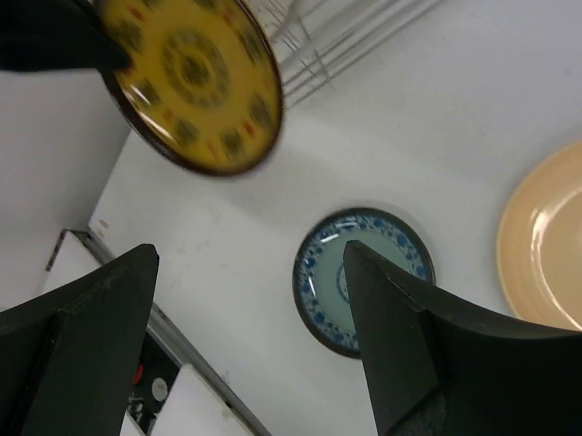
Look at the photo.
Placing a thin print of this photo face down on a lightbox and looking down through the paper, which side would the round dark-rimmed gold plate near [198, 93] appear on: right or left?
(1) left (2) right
(2) right

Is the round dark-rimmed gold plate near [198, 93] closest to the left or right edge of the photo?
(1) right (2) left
(2) left

